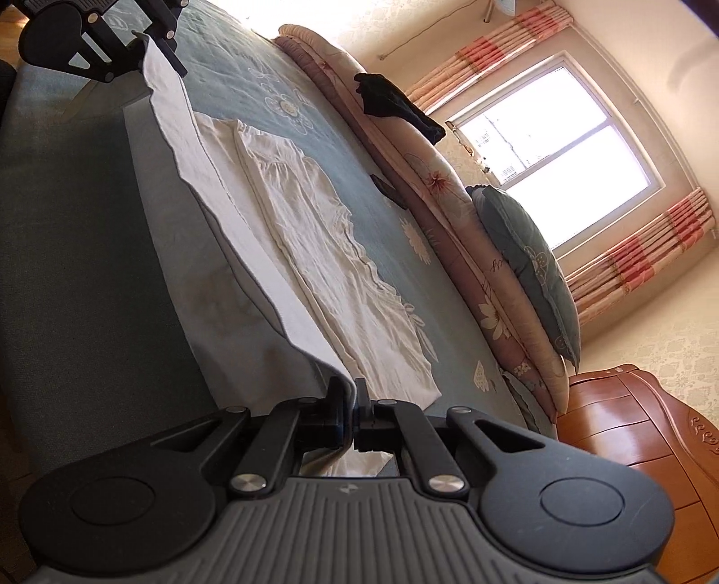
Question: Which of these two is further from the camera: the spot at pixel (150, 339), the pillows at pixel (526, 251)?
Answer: the pillows at pixel (526, 251)

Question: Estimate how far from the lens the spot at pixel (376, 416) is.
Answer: 10.2 cm

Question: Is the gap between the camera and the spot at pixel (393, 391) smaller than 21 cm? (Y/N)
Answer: N

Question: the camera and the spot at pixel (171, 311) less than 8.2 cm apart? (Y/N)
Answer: N

